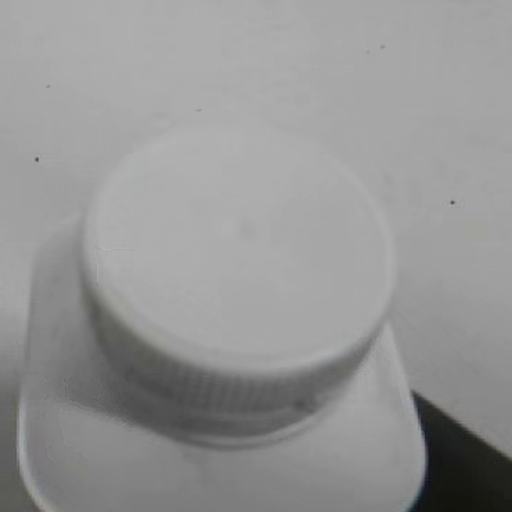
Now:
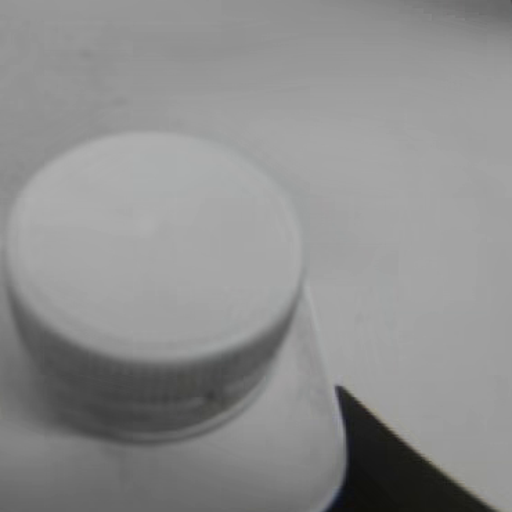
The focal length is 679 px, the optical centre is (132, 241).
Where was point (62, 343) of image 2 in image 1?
moved
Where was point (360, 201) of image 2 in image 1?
out of view
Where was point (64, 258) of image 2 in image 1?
moved
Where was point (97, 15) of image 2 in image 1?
out of view
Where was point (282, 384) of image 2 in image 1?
moved
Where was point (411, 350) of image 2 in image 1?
out of view
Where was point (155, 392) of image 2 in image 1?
moved
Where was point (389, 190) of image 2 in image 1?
out of view
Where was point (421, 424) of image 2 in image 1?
out of view
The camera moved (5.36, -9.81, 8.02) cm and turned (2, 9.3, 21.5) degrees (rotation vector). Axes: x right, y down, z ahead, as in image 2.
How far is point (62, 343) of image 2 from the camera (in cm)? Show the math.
In image 1: it moved, so can't triangulate
Depth ≈ 7.6 cm
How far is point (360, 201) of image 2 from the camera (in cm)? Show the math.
In image 1: out of view, so can't triangulate
Depth ≈ 23.0 cm
